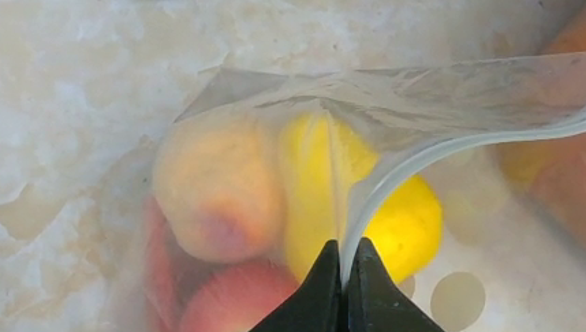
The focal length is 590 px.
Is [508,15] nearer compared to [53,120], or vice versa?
[53,120]

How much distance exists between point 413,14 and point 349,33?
55 mm

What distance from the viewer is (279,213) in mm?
258

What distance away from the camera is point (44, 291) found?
34.8cm

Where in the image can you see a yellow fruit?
(406,226)

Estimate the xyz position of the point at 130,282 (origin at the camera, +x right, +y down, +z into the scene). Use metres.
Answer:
(-0.095, 0.069, 0.357)

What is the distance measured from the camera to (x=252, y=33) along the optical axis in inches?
16.12

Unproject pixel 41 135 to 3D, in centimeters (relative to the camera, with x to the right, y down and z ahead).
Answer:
(-14.9, -1.8, 36.8)

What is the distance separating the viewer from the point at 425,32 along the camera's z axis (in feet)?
1.431

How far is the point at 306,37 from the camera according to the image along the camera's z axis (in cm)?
41.7

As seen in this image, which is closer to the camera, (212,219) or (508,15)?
(212,219)

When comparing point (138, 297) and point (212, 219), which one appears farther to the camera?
point (138, 297)

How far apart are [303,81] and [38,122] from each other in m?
0.167

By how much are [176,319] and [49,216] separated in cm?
9.7

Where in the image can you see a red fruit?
(230,305)

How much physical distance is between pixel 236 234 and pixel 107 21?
199mm

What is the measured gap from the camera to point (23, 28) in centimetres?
38.2

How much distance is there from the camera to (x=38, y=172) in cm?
36.3

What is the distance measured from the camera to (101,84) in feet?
1.254
